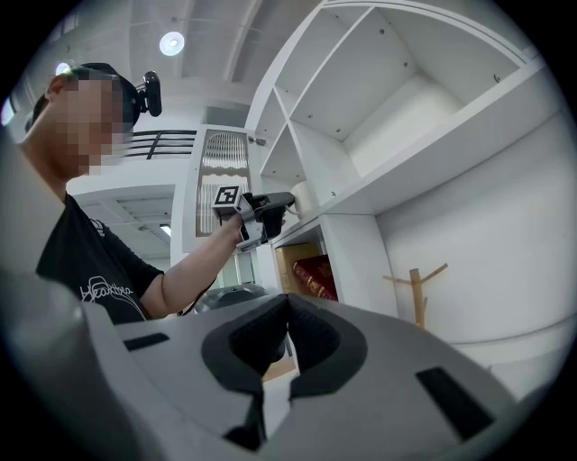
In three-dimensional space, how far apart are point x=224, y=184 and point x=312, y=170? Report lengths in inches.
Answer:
Close to 14.4 inches.
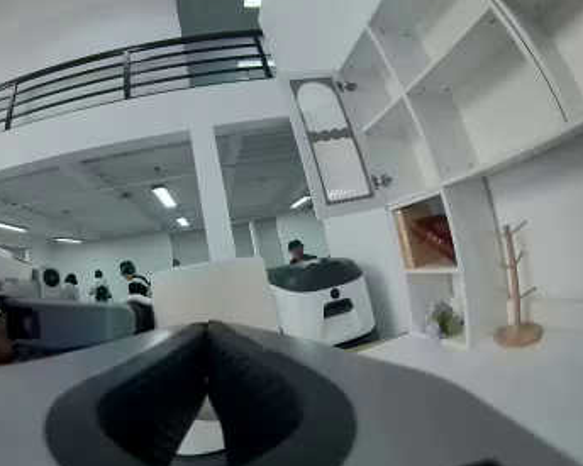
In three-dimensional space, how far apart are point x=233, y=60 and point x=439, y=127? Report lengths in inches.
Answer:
Close to 96.7 inches.
